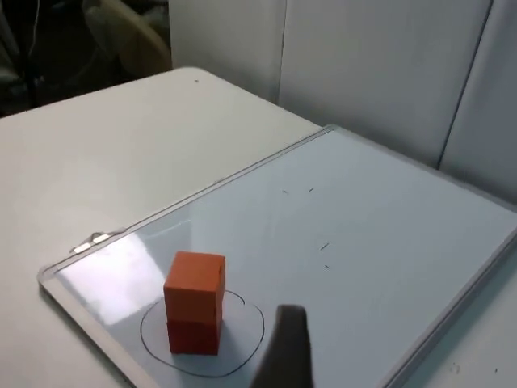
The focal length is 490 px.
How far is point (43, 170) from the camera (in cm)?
79.3
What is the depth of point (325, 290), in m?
0.599
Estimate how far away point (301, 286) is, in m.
0.603
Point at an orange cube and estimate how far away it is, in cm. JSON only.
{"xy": [195, 279], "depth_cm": 46.6}
